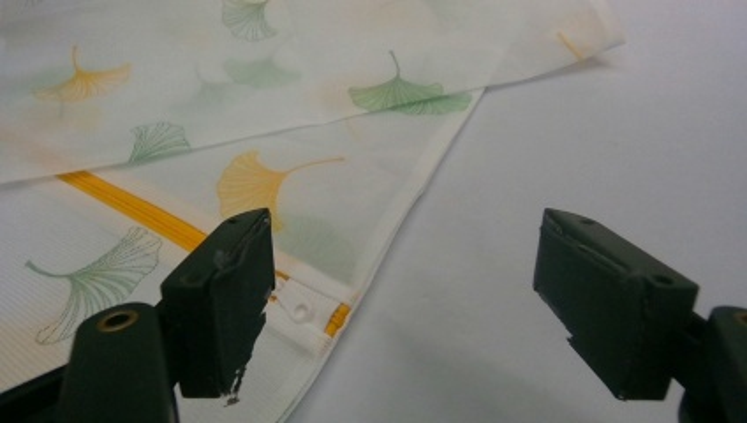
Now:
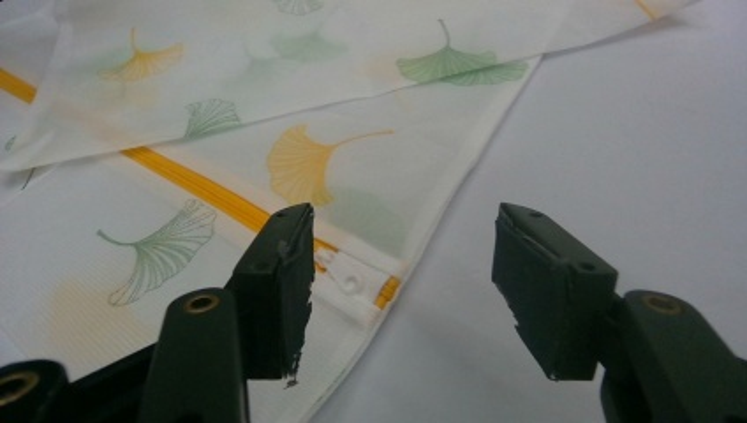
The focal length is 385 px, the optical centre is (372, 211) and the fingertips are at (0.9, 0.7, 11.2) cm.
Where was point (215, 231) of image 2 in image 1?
[160, 260]
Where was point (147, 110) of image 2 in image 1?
[88, 132]
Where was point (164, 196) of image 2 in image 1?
[105, 224]
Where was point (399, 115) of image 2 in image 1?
[350, 142]
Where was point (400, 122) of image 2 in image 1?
[352, 149]
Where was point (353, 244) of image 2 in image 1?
[303, 271]
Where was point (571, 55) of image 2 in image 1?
[511, 89]
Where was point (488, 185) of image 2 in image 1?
[437, 212]
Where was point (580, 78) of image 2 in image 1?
[519, 110]
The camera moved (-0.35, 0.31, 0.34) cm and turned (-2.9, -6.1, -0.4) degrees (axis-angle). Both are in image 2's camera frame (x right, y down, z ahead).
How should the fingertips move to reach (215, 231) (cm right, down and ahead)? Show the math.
Same point in image 1: (160, 260)
Lens distortion: small
Without the rotation = (160, 260) rotated by (2.9, 6.1, 0.4) degrees = (211, 237)
Disparity in y = 237 - 231 = 6 px, too small to triangulate
Estimated depth ≈ 17.1 cm
Right of the camera = (x - centre x) × depth / focal length = (215 - 372) × 17.1 / 385 = -7.0 cm
Down from the camera = (y - centre y) × depth / focal length = (231 - 211) × 17.1 / 385 = 0.9 cm
Offset = (right, down, depth) - fingertips = (-7.0, 0.9, 17.1) - (0.9, 0.7, 11.2) = (-7.9, 0.2, 5.9) cm
Between the fingers? no
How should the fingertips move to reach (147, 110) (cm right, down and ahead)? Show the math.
Same point in image 1: (88, 132)
Lens distortion: small
Without the rotation = (88, 132) rotated by (2.9, 6.1, 0.4) degrees = (145, 116)
Disparity in y = 116 - 110 = 6 px, too small to triangulate
Estimated depth ≈ 22.7 cm
Right of the camera ≈ -13.5 cm
Down from the camera ≈ -6.0 cm
Offset = (right, down, depth) - fingertips = (-13.5, -6.0, 22.7) - (0.9, 0.7, 11.2) = (-14.4, -6.7, 11.5) cm
Between the fingers? no
